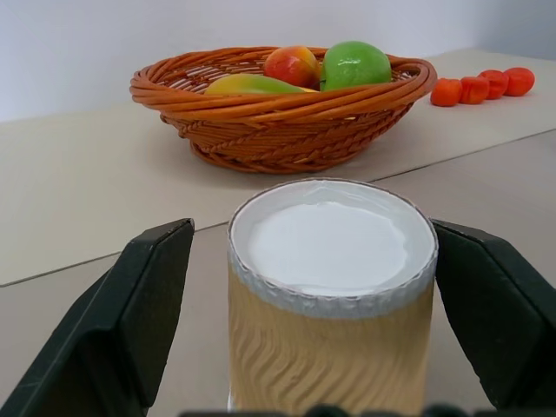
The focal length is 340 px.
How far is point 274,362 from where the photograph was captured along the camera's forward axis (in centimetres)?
7.8

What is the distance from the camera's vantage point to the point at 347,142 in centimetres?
27.5

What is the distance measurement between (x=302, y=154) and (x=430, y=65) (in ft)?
0.536

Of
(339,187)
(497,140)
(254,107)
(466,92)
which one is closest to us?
(339,187)

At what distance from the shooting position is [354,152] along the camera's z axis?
1.045ft

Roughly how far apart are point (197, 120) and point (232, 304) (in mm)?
193

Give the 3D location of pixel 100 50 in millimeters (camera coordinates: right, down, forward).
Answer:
(-251, -227, 489)

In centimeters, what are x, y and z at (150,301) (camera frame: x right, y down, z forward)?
(-2.5, 1.9, 6.9)

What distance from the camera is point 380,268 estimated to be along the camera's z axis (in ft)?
0.255

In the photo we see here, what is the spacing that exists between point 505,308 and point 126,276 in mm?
74

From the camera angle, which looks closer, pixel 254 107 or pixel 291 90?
pixel 254 107

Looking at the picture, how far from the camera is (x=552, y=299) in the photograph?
61mm

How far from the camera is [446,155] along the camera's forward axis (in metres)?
0.319

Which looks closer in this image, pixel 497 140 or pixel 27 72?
pixel 497 140

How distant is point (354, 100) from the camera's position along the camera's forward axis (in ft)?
0.752

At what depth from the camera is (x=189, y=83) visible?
14.60 inches

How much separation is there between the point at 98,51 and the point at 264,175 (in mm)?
367

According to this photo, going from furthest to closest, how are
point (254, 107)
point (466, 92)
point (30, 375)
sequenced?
point (466, 92)
point (254, 107)
point (30, 375)

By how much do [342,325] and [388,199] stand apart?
0.142 ft

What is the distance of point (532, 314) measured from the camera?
60 mm

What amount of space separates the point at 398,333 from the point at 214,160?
0.852 feet

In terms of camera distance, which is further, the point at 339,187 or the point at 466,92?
the point at 466,92

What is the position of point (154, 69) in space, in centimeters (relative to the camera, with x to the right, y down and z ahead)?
(-11.3, -13.0, 32.0)
